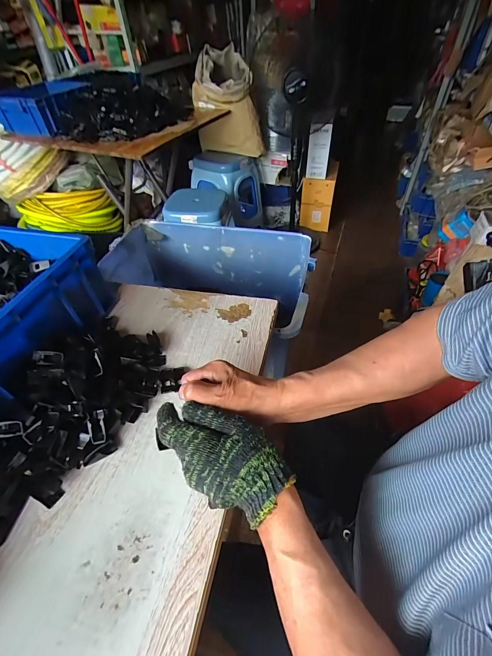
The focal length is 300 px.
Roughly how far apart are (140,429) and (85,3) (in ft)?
7.469

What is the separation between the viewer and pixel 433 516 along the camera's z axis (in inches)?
9.64

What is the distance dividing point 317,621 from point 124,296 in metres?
0.546

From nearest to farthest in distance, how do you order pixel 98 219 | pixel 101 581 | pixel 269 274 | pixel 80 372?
pixel 101 581 → pixel 80 372 → pixel 269 274 → pixel 98 219

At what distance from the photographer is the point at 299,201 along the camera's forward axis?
213.2 centimetres

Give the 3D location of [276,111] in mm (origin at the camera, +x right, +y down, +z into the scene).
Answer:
(152, -1026, 1552)

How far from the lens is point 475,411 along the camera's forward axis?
241 millimetres

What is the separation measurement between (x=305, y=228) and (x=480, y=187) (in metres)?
1.265

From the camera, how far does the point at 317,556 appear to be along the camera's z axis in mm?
250

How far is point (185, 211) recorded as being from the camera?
1469 mm

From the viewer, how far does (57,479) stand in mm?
345

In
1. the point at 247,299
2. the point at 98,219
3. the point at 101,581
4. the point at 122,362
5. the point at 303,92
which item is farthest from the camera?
the point at 98,219

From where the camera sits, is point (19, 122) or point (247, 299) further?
point (19, 122)

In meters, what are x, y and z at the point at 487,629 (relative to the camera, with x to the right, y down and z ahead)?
(0.154, 0.193, 0.168)

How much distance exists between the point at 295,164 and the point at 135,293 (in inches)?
63.55

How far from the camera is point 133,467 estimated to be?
35.8 cm

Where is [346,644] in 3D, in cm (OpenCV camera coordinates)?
(7.9, 24.8, 21.1)

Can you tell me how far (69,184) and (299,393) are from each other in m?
1.805

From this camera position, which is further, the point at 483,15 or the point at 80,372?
the point at 483,15

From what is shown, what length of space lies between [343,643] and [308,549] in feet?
0.214

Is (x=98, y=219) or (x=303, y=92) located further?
(x=98, y=219)

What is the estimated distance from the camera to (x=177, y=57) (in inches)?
86.43

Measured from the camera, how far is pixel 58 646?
0.822ft
